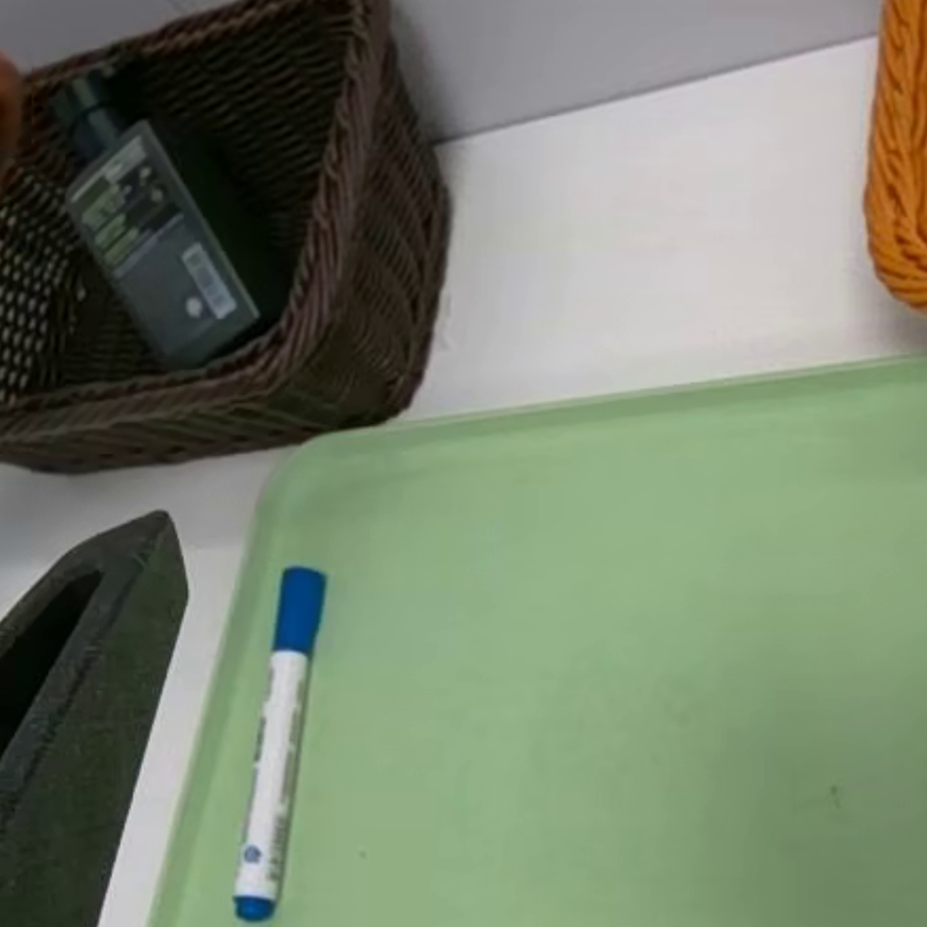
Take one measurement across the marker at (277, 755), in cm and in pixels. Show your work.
Actual size ≈ 14.4 cm
Edge pixels: (253, 919), (305, 568)
Size in the image = √((305 − 253)² + (919 − 568)²) = 355 px
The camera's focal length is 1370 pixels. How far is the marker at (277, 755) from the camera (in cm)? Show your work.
Distance = focal length × actual size / size in the image = 1370 × 14.4 / 355 = 55.6 cm
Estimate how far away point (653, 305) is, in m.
0.559
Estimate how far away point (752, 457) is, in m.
0.505
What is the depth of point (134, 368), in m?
0.686
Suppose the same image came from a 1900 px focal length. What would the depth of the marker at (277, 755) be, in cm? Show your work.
Distance = focal length × actual size / size in the image = 1900 × 14.4 / 355 = 77.1 cm
